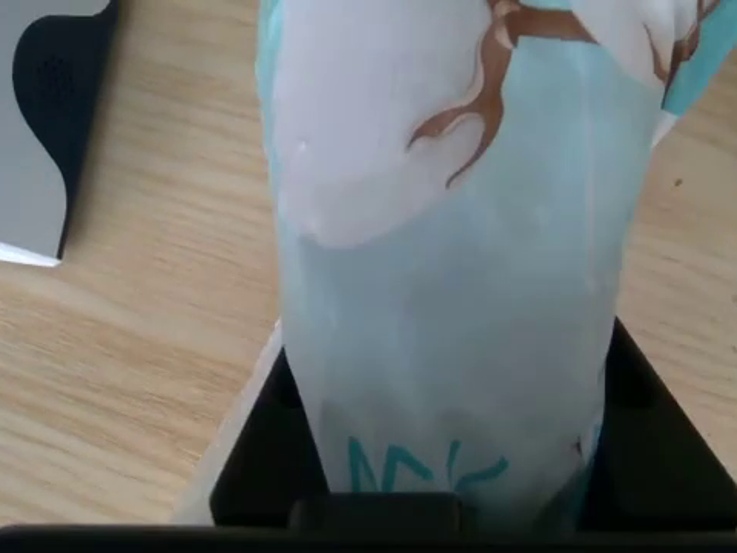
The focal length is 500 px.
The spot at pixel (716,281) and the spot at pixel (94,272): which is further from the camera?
the spot at pixel (94,272)
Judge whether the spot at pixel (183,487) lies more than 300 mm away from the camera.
no
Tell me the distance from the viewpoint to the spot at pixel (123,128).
179 mm
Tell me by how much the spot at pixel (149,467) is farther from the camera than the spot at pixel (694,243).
24 mm
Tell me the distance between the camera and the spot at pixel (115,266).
175 mm
